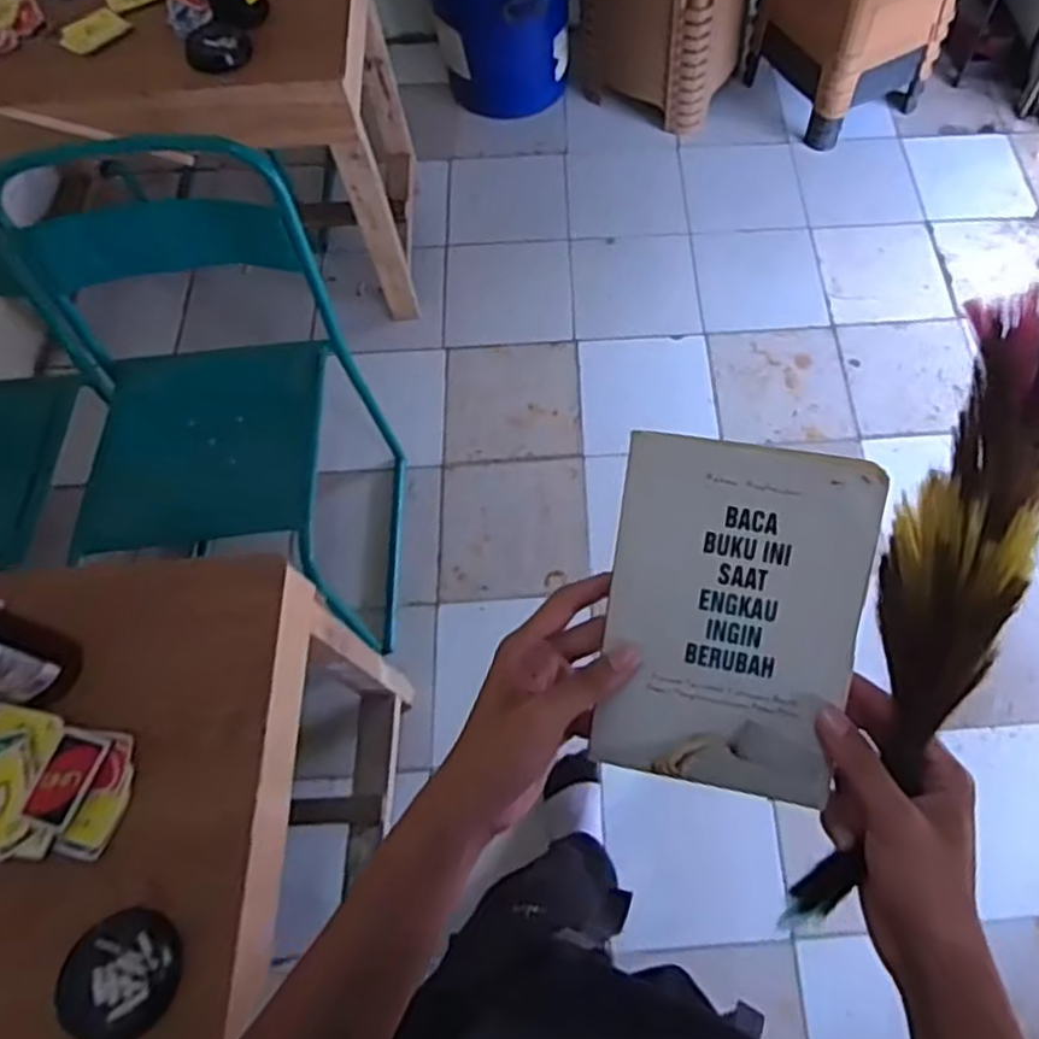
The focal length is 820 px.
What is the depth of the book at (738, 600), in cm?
45.5
